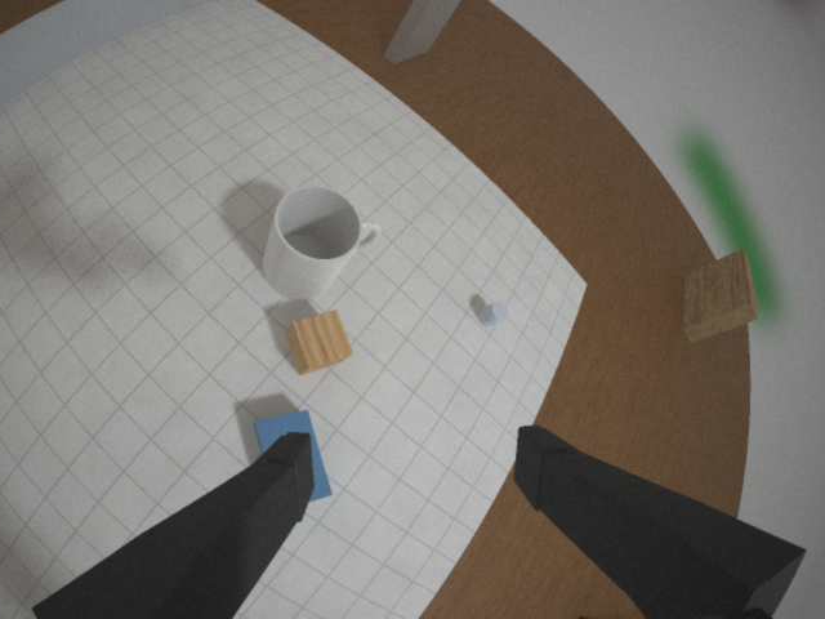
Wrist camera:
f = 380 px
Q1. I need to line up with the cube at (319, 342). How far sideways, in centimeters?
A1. Left by 7.0 centimeters.

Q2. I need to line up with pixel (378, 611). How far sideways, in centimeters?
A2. Left by 1.6 centimeters.

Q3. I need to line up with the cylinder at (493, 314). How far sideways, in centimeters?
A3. Right by 12.8 centimeters.

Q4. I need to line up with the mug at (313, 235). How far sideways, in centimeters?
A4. Left by 9.0 centimeters.

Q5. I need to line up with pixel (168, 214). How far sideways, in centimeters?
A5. Left by 25.3 centimeters.

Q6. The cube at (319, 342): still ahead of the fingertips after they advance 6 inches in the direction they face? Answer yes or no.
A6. Yes.

